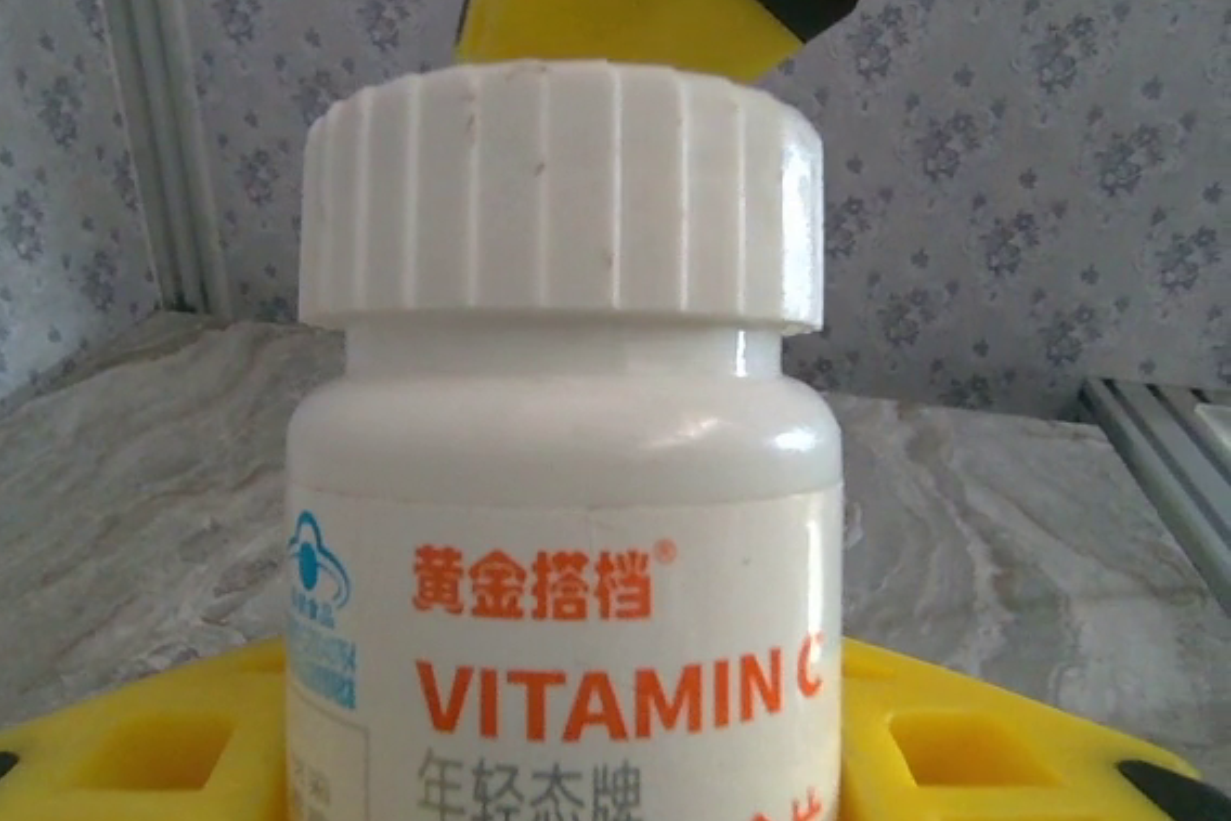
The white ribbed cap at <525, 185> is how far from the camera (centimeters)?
Somewhere near 5 centimeters.
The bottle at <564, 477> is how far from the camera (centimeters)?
Somewhere near 5 centimeters.
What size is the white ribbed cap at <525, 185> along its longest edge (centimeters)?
Looks like 4 centimeters.
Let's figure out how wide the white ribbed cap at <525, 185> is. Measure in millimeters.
I'd estimate 15 millimeters.
